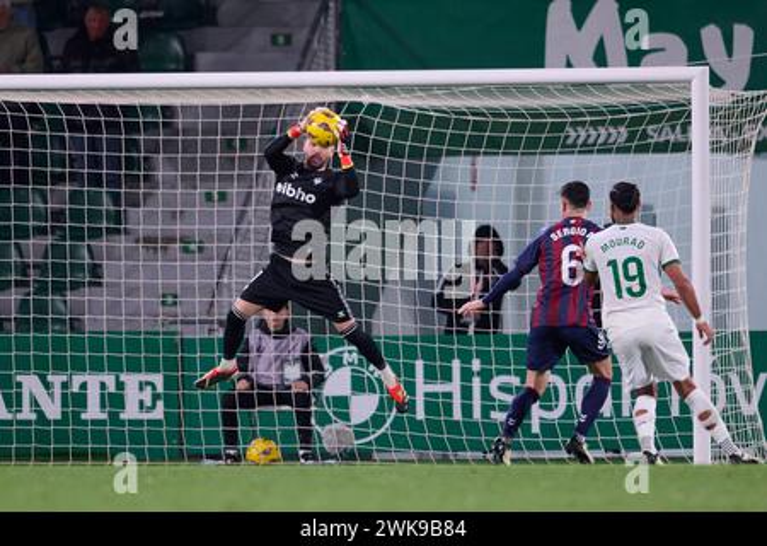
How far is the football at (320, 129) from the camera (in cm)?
1212.5
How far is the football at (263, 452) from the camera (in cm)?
1328.9
